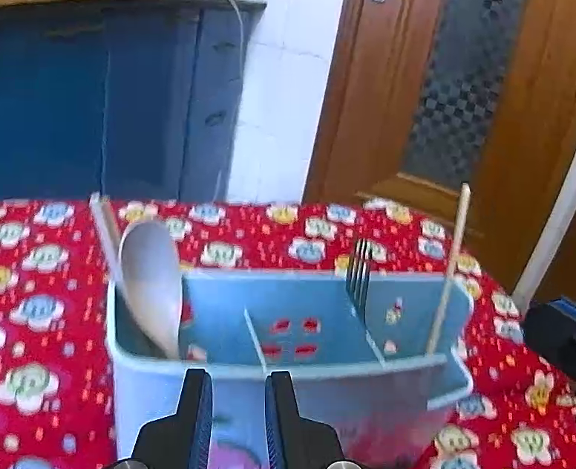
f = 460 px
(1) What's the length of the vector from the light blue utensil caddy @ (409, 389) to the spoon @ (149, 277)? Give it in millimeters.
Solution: 127 mm
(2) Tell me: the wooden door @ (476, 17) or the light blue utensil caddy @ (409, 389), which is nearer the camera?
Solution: the light blue utensil caddy
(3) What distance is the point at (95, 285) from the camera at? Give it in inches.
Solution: 13.5 in
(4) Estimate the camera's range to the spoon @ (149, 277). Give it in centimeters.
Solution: 19.1 cm
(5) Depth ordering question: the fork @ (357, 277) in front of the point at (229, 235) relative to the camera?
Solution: yes
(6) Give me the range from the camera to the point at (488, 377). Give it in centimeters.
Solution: 34.0 cm
